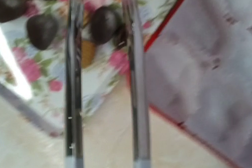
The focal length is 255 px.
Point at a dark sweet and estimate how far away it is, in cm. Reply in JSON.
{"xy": [104, 23], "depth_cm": 22.6}
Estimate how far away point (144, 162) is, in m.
0.078
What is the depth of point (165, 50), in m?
0.239
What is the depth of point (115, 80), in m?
0.230
